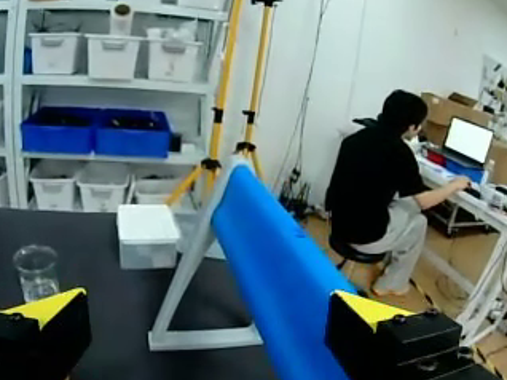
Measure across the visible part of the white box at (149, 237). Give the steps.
Real span ≈ 10.4 cm
Endpoints: (118, 237), (179, 237)
Span in the image = 179 - 118 = 61 px
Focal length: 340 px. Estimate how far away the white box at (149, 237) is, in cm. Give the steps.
Distance from the camera = focal length * real span / span in the image = 340 * 10.4 / 61 = 58.0 cm
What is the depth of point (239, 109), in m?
2.410
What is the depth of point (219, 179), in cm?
34.2
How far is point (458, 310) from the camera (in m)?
1.562
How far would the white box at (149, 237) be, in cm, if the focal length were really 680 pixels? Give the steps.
Distance from the camera = focal length * real span / span in the image = 680 * 10.4 / 61 = 115.9 cm
